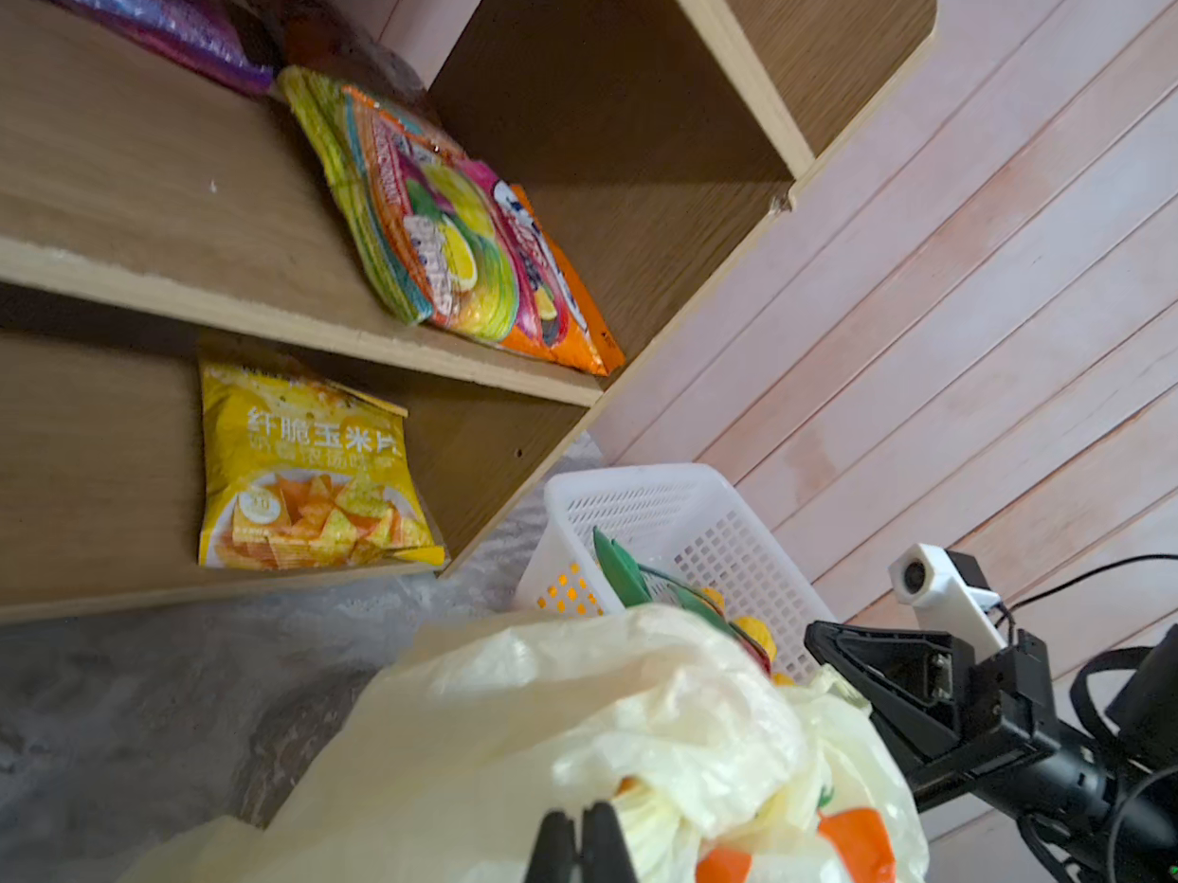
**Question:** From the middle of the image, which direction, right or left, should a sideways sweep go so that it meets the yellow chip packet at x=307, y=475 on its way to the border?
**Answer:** left

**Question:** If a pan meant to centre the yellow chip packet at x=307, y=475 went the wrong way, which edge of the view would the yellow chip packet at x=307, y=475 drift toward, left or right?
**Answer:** left

